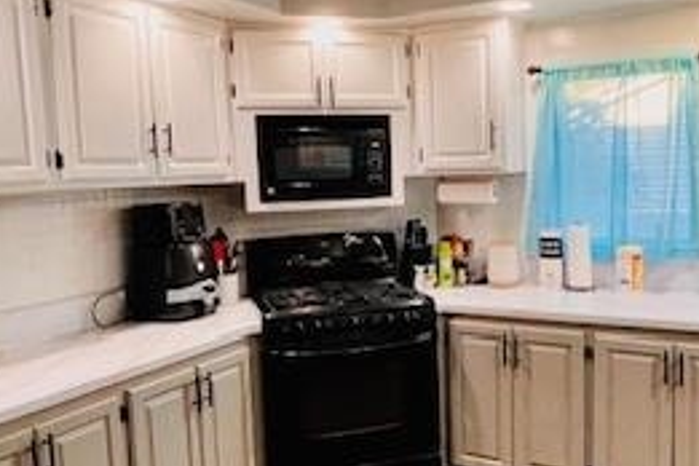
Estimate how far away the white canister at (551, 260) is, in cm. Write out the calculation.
Endpoints: (549, 232), (551, 288)
Physical size ≈ 28.9 cm
Size in the image = √((551 − 549)² + (288 − 232)²) = 56 px
Focal length ≈ 680 px
Distance from the camera = focal length × physical size ÷ size in the image = 680 × 28.9 ÷ 56 = 350.9 cm
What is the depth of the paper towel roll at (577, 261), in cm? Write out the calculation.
Endpoints: (577, 224), (580, 291)
Physical size ≈ 33.3 cm
Size in the image = √((580 − 577)² + (291 − 224)²) = 67 px
Distance from the camera = focal length × physical size ÷ size in the image = 680 × 33.3 ÷ 67 = 338.0 cm
